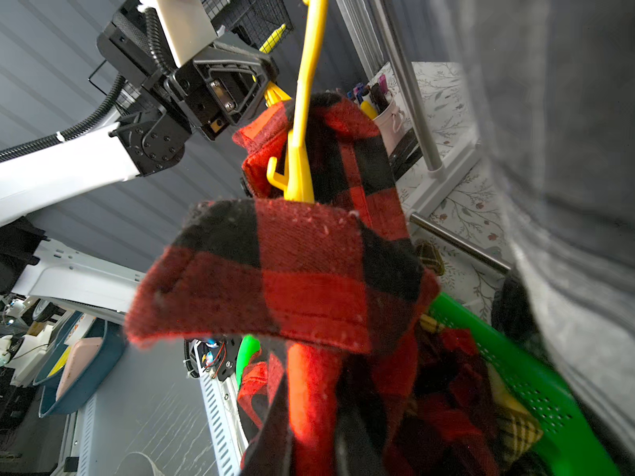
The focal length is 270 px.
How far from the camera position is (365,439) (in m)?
0.067

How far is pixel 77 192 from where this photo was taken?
1.041 ft

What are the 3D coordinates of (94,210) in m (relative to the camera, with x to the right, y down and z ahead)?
(-0.542, -0.064, 0.647)

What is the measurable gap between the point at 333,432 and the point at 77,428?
1.006 m

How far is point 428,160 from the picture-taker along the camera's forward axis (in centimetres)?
41.1

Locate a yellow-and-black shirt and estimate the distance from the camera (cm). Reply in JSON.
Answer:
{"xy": [521, 428], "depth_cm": 22.9}

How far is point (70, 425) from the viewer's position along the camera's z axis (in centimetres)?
74.3

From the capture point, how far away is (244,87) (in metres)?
0.237

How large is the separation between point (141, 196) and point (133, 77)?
0.472m

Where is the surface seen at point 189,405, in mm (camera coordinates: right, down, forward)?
(-257, 313, 541)

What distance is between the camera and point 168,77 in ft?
0.773

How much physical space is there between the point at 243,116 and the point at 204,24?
3.12 inches

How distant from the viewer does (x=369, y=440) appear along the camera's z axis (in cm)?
6.7

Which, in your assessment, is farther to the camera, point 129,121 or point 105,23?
point 105,23

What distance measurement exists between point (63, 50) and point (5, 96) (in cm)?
13.3

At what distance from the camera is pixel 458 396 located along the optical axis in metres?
0.238

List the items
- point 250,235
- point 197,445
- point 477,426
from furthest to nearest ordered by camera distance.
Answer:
point 197,445 > point 477,426 > point 250,235

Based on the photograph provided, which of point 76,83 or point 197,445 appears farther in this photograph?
point 76,83
